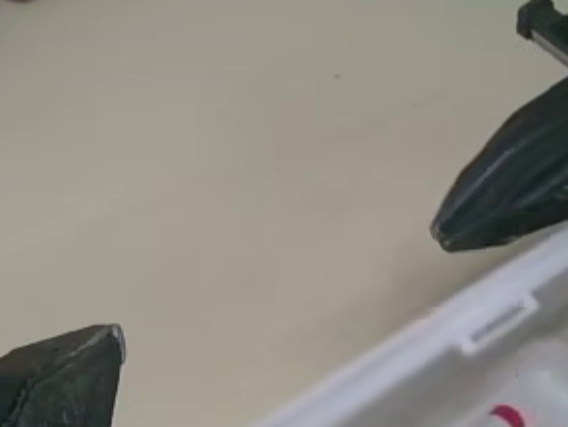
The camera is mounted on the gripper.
How far off is pixel (317, 316) from whoever took this picture?
about 32.1 cm

More than 15 cm between the camera and pixel (16, 410)?
no

Kindly provide the distance between pixel (317, 316) and pixel (539, 160).
about 13.1 cm

What's the camera depth reading for pixel (471, 180)?
about 22.4 cm

Estimate the distance between the camera and pixel (553, 396).
about 28.9 cm

How far is pixel (44, 14) from me, looking through this camera?
about 55.1 cm

How far back from the lens is pixel (565, 176)?
about 21.6 cm

How far away does pixel (539, 160) sit from the point where this was shot?
about 21.7 cm

